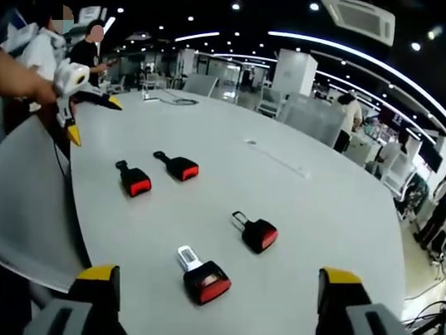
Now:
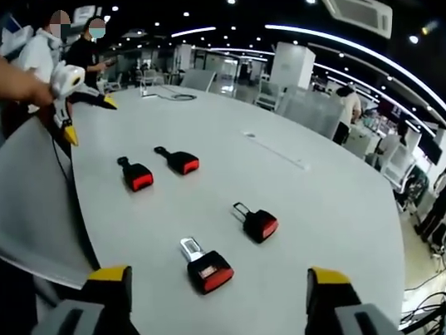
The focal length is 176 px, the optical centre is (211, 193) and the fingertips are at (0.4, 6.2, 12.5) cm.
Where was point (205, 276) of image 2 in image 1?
[202, 286]
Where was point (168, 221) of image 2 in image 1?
[165, 228]
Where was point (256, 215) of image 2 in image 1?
[255, 225]
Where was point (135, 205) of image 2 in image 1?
[132, 211]
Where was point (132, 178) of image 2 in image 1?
[130, 183]
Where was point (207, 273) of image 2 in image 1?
[204, 283]
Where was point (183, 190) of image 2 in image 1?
[182, 197]
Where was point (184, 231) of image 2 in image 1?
[182, 239]
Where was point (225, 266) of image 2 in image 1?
[222, 277]
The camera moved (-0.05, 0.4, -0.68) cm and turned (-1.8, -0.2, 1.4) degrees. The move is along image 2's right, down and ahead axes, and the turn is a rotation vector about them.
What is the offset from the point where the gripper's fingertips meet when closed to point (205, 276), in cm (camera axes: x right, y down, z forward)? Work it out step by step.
In image 1: (202, 286)
Lens distortion: too large to triangulate
Estimated depth ≈ 20.1 cm
Right of the camera ≈ -0.7 cm
Down from the camera ≈ 10.3 cm
From the fingertips = (right, down, depth) - fingertips = (-0.7, 10.3, 20.1) - (0.4, 6.2, 12.5) = (-1.1, 4.1, 7.6) cm
Would closing now pinch that exact spot? no
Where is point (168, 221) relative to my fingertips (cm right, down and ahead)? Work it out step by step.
In image 1: (165, 228)
Lens distortion: small
Corrected for the turn = (165, 228) rotated by (1.8, 0.2, -1.4) degrees = (167, 223)
Disparity in y = 223 - 221 = 2 px, too small to triangulate
Estimated depth ≈ 29.1 cm
Right of the camera ≈ -7.3 cm
Down from the camera ≈ 4.8 cm
From the fingertips = (right, down, depth) - fingertips = (-7.3, 4.8, 29.1) - (0.4, 6.2, 12.5) = (-7.7, -1.4, 16.6) cm
Would closing now pinch that exact spot? no
